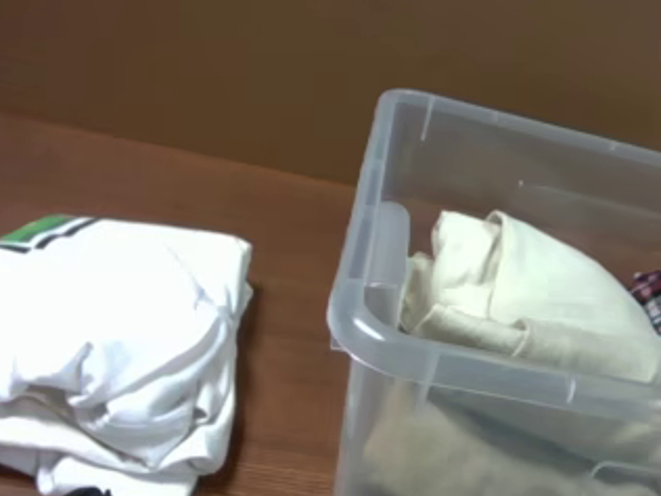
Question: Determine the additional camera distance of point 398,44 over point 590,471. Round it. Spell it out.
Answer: Fourteen inches.

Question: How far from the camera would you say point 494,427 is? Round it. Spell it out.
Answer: Eight inches.

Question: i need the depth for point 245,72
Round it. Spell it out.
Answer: Twenty-three inches.

